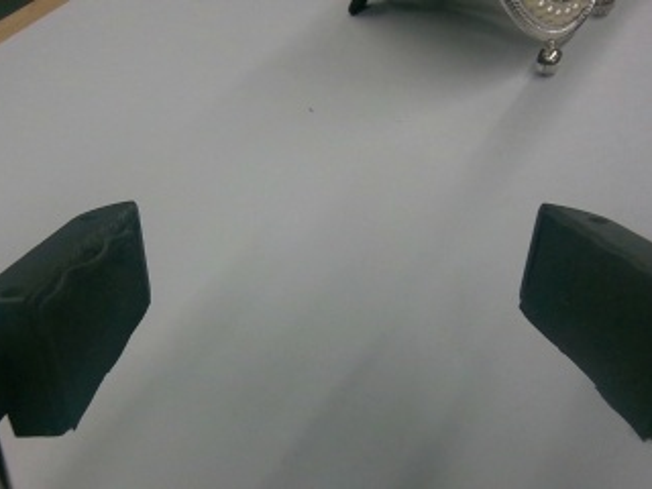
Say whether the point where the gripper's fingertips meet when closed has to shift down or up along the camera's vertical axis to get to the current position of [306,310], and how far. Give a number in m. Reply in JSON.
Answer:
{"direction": "down", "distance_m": 0.028}

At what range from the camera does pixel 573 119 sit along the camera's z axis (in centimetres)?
19.4

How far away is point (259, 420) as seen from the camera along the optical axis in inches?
5.40

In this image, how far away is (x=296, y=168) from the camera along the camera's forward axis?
200mm

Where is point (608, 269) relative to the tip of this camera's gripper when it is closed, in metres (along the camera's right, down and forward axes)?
(0.048, 0.009, -0.031)

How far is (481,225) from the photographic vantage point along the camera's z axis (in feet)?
0.555

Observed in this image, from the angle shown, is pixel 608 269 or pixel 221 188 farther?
pixel 221 188

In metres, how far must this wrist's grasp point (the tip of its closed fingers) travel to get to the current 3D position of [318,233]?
0.069

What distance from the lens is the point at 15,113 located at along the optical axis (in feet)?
0.857

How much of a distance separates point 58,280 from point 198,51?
0.790 feet

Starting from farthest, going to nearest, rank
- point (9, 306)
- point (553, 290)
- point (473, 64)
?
1. point (473, 64)
2. point (553, 290)
3. point (9, 306)

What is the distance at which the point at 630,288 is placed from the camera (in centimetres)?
7.2

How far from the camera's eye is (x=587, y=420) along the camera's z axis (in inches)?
4.97

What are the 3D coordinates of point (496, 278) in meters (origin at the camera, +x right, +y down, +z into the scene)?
(0.059, 0.012, 0.156)

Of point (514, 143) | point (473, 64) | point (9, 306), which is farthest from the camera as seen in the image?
point (473, 64)

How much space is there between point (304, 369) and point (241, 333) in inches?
1.07

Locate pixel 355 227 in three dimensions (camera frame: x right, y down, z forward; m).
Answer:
(0.012, -0.007, 0.177)

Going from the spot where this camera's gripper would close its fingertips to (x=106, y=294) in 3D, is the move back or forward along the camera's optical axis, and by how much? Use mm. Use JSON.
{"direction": "back", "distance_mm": 30}

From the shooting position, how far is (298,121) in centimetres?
21.9

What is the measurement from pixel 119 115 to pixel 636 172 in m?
0.251

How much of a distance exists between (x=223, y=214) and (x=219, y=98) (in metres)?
0.085

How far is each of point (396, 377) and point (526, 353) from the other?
41mm

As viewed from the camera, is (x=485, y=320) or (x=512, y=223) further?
(x=512, y=223)

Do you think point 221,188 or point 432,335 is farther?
point 221,188

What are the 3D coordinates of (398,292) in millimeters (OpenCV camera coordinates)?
(25, 17, 157)

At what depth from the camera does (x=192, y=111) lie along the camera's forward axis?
23.7 cm

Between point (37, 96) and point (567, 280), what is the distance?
30.9cm
